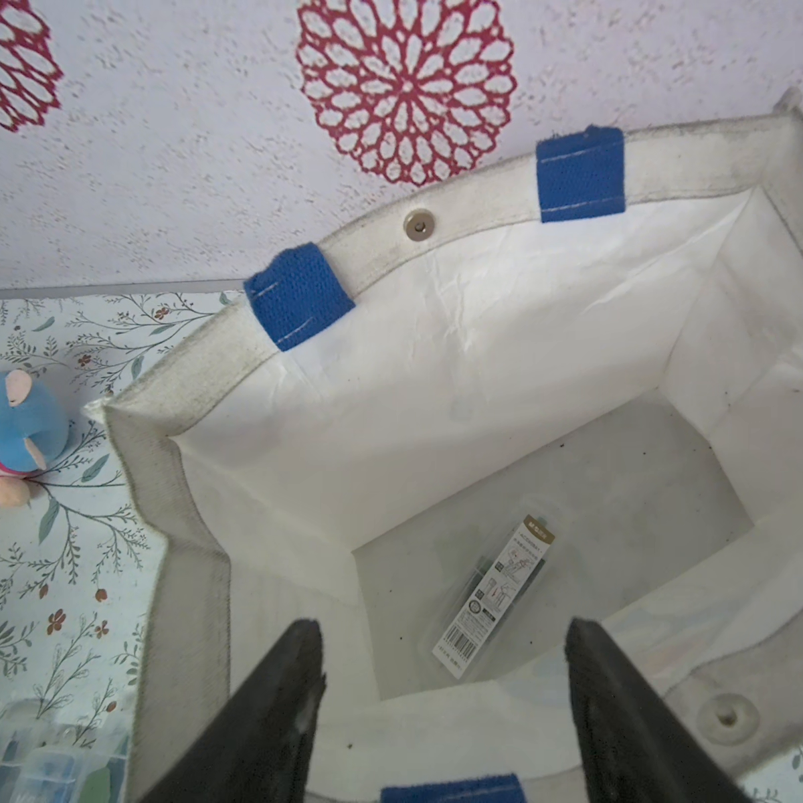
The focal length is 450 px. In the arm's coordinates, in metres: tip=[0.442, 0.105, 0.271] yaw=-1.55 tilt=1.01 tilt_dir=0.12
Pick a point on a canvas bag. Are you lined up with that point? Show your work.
Canvas bag: at (197, 389)
Going straight down, the gripper lands at: (506, 671)
Gap right in the image: about -0.109 m
Gap up in the image: about 0.089 m
Image right, in the arm's axes = (cos(yaw), sin(yaw)) = (cos(-1.55), sin(-1.55)) = (0.021, -1.000)
Image up, in the arm's axes = (-sin(yaw), cos(yaw)) = (1.000, 0.021)
Move = gap right * image right + gap up * image up = -0.109 * (0.021, -1.000) + 0.089 * (1.000, 0.021) = (0.087, 0.111) m
New position = tip + move = (0.442, 0.105) + (0.087, 0.111) = (0.529, 0.216) m
Distance to move = sqrt(0.087^2 + 0.111^2) = 0.141 m
Lined up (within 0.02 m)? 0.141 >= 0.02, so no
